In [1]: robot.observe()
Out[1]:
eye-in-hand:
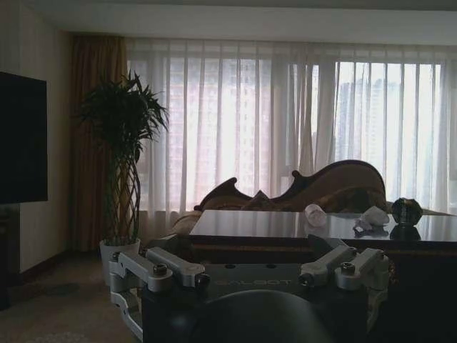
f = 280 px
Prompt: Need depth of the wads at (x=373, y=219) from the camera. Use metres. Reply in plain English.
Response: The camera's distance to the wads at (x=373, y=219) comes out to 1.02m.

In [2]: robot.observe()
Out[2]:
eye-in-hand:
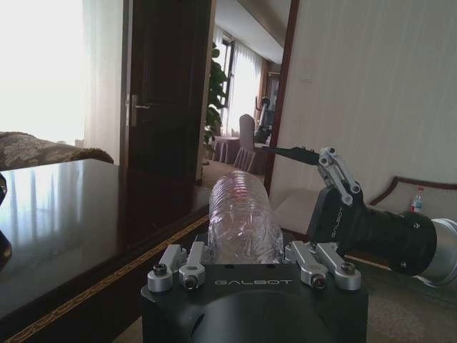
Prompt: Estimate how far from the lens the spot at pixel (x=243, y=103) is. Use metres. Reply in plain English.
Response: By my estimate, the spot at pixel (x=243, y=103) is 5.09m from the camera.

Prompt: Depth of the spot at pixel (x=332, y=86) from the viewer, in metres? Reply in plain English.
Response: From the viewpoint of this photo, the spot at pixel (x=332, y=86) is 2.11m away.

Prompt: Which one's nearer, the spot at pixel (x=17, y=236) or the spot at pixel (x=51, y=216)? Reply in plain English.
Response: Comparing the spot at pixel (x=17, y=236) with the spot at pixel (x=51, y=216), the nearer to the camera is the spot at pixel (x=17, y=236).

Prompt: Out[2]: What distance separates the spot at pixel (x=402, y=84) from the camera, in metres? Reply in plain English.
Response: In camera coordinates, the spot at pixel (x=402, y=84) has a depth of 1.91m.

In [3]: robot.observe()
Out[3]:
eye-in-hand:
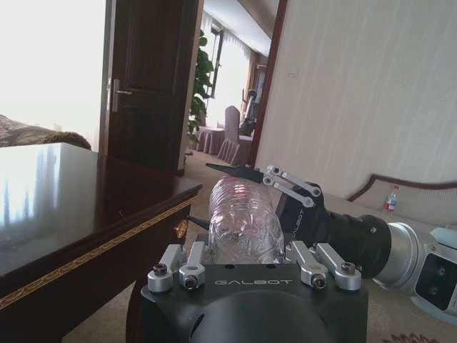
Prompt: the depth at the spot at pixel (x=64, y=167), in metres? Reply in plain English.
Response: The camera is separated from the spot at pixel (x=64, y=167) by 0.60m.

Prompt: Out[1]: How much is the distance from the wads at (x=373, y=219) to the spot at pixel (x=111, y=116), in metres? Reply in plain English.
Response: The segment joining the wads at (x=373, y=219) and the spot at pixel (x=111, y=116) has a length of 1.98m.

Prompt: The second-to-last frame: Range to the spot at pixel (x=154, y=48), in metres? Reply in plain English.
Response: The spot at pixel (x=154, y=48) sits 2.10m from the camera.

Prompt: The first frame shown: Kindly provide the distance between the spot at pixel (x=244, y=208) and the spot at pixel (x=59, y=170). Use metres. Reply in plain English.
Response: As the crow flies, the spot at pixel (x=244, y=208) to the spot at pixel (x=59, y=170) is 1.88m.

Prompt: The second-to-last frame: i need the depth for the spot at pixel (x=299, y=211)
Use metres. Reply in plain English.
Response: The camera's distance to the spot at pixel (x=299, y=211) comes out to 1.76m.

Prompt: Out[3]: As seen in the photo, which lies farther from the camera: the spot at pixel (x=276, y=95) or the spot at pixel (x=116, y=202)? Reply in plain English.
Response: Between the spot at pixel (x=276, y=95) and the spot at pixel (x=116, y=202), the one lying at greater depth is the spot at pixel (x=276, y=95).

